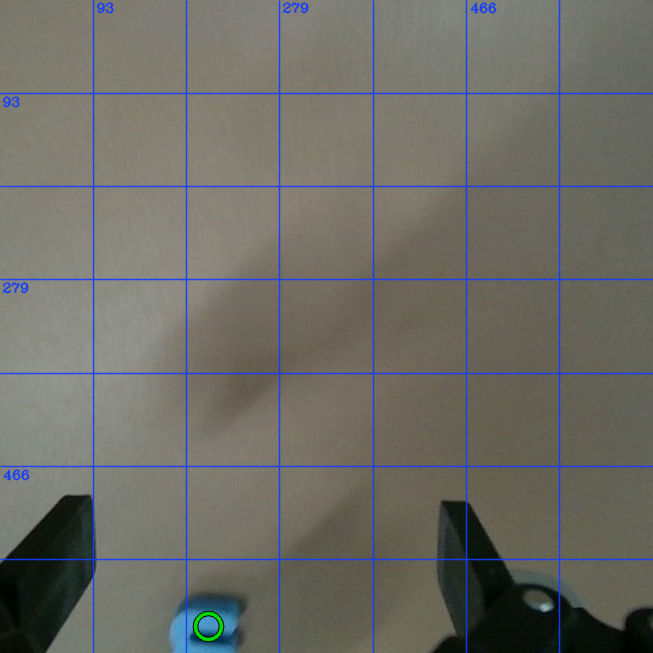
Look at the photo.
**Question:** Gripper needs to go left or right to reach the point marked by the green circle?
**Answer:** Left

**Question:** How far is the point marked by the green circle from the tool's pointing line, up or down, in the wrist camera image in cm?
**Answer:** 6.1 cm down

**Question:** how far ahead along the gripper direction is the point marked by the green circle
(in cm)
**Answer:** 4.7 cm

